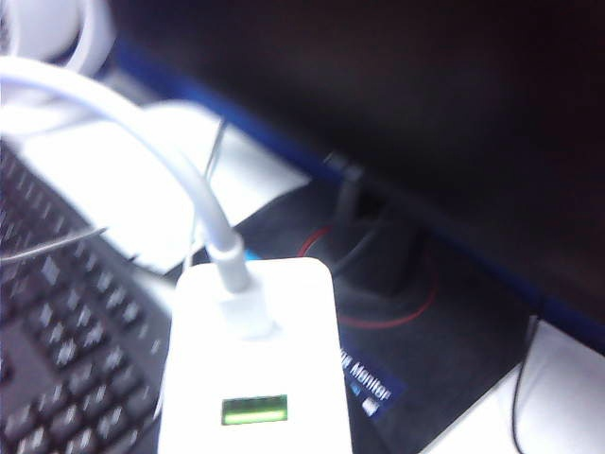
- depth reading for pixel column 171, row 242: 15.5 inches
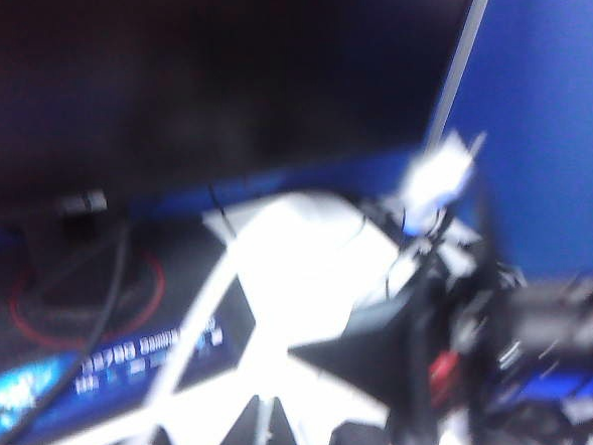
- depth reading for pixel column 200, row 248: 18.7 inches
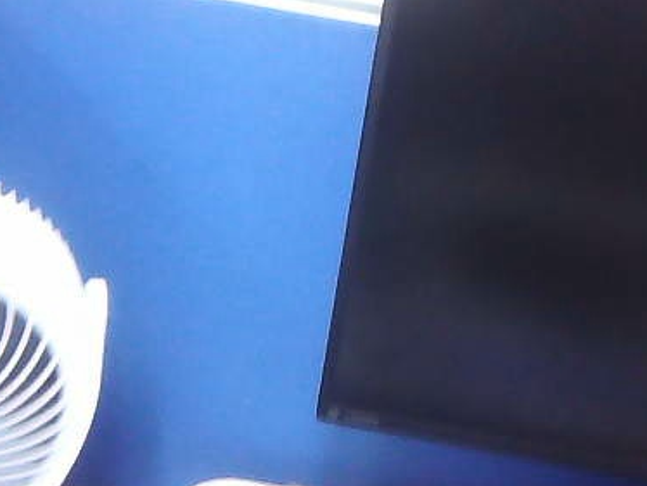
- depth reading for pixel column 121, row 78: 22.7 inches
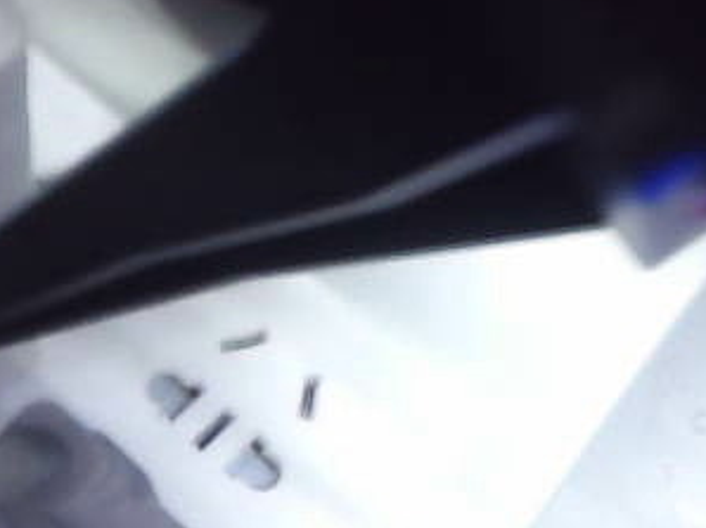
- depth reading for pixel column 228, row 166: 3.5 inches
